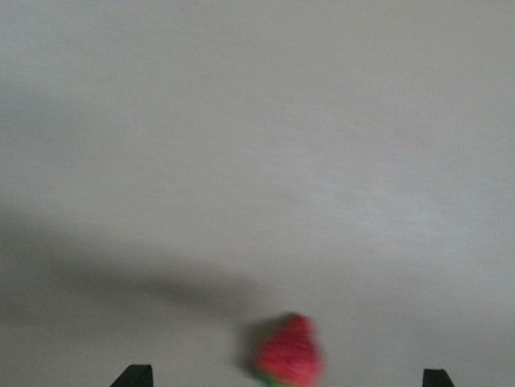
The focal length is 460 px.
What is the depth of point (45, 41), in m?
0.19
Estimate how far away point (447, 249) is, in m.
0.26
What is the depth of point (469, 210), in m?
0.26
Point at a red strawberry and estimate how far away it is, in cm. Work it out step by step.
Location: (288, 363)
Edge pixels: (271, 335), (317, 381)
Size in the image = sqrt((317 - 271)^2 + (381 - 335)^2) = 65 px
Actual size ≈ 3.2 cm
Depth = focal length * actual size / size in the image = 460 * 3.2 / 65 = 22.6 cm
